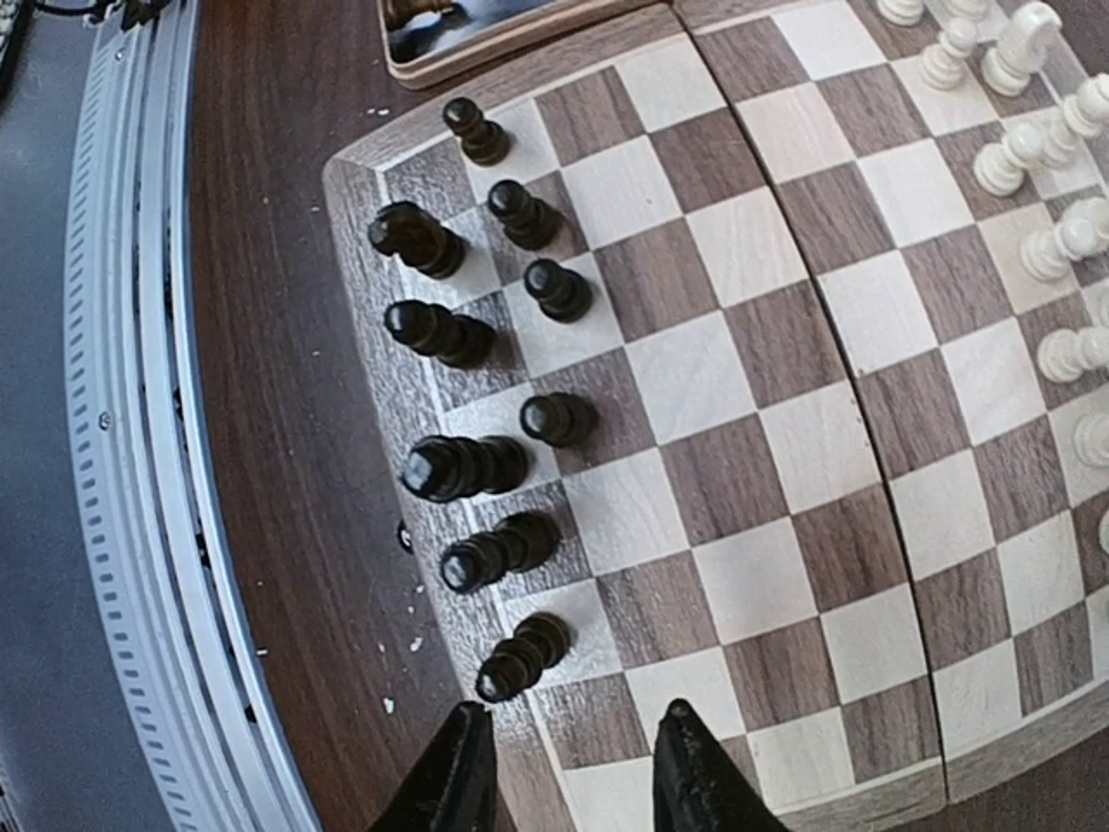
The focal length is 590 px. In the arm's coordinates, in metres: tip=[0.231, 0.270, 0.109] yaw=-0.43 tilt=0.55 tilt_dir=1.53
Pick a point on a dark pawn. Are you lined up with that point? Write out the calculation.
Dark pawn: at (538, 645)
Where the gripper would land: (630, 622)
Offset right in the picture ≈ -0.024 m
Offset up in the picture ≈ -0.005 m
Picture right, in the arm's axes = (cos(yaw), sin(yaw)) = (cos(-0.43), sin(-0.43)) = (0.909, -0.417)
Picture up, in the arm's axes = (-sin(yaw), cos(yaw)) = (0.417, 0.909)
Move = offset right · picture right + offset up · picture up = -0.024 · (0.909, -0.417) + (-0.005) · (0.417, 0.909) = (-0.024, 0.005) m
Goal = tip + move = (0.231, 0.270) + (-0.024, 0.005) = (0.207, 0.275) m
Distance to move = √((-0.024)² + 0.005²) = 0.025 m
Lined up (within 0.02 m)? 0.025 ≥ 0.02, so no
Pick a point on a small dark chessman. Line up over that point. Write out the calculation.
Small dark chessman: at (406, 233)
Where the gripper would land: (630, 622)
Offset right in the picture ≈ -0.053 m
Offset up in the picture ≈ 0.109 m
Picture right, in the arm's axes = (cos(yaw), sin(yaw)) = (cos(-0.43), sin(-0.43)) = (0.909, -0.417)
Picture up, in the arm's axes = (-sin(yaw), cos(yaw)) = (0.417, 0.909)
Move = offset right · picture right + offset up · picture up = -0.053 · (0.909, -0.417) + 0.109 · (0.417, 0.909) = (-0.003, 0.121) m
Goal = tip + move = (0.231, 0.270) + (-0.003, 0.121) = (0.228, 0.391) m
Distance to move = √((-0.003)² + 0.121²) = 0.121 m
Lined up before moving (within 0.02 m)? 0.121 ≥ 0.02, so no
